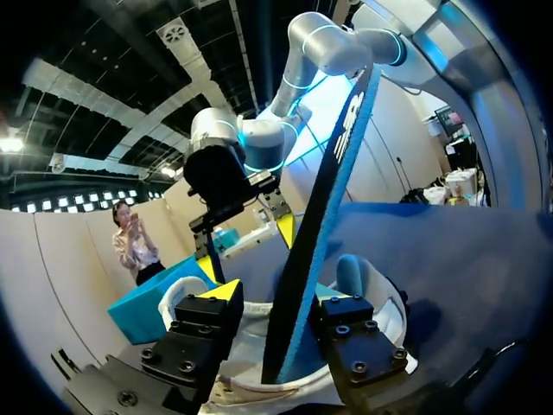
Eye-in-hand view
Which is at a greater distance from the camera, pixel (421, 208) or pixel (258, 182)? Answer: Pixel (421, 208).
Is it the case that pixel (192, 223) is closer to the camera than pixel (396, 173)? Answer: yes
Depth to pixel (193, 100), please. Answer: Roughly 4.08 m.
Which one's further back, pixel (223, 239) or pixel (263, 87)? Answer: The farther one is pixel (263, 87).
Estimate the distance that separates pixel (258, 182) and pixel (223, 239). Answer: I'd say 1.72 m.
